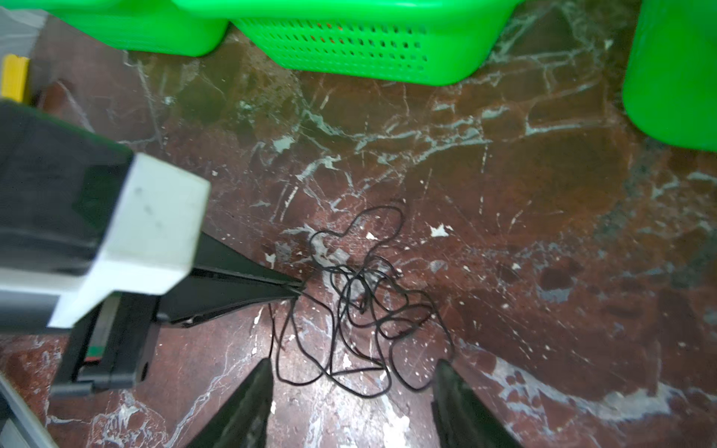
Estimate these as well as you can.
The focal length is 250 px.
Need depth of the point at 157,368 from the camera. Report lengths in centimeters. Return JSON.
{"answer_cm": 22.9}
From the camera, how far is the point at 462,235? Report lengths in centimeters. Return JSON.
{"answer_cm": 17.7}
What depth does the camera see the point at 428,194 at? Report lengths in centimeters. Return JSON.
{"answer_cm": 18.9}
Let me know the depth of the point at 377,212. Report lengths in centimeters. Return JSON.
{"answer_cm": 19.8}
What is the distance between the camera and the point at 492,143? Report lengths in centimeters. Return JSON.
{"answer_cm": 18.3}
i need the depth for the point at 228,401
Report lengths in centimeters. Return JSON.
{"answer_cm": 7.2}
Range to the point at 511,123? Report lengths in centimeters. Return JSON.
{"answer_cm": 18.1}
